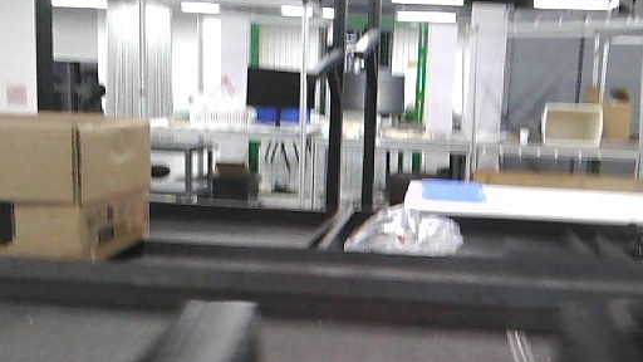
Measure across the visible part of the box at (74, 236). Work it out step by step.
Actual span ~ 9.1 cm
Endpoints: (72, 206), (77, 259)
Span in the image = sqrt((77 - 72)**2 + (259 - 206)**2) = 53 px
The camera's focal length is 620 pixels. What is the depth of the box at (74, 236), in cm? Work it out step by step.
Distance = focal length * actual span / span in the image = 620 * 9.1 / 53 = 106.5 cm
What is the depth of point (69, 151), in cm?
99.5
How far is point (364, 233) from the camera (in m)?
1.702
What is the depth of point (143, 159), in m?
1.227
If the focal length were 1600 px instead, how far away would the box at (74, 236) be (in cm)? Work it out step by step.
Distance = focal length * actual span / span in the image = 1600 * 9.1 / 53 = 274.7 cm
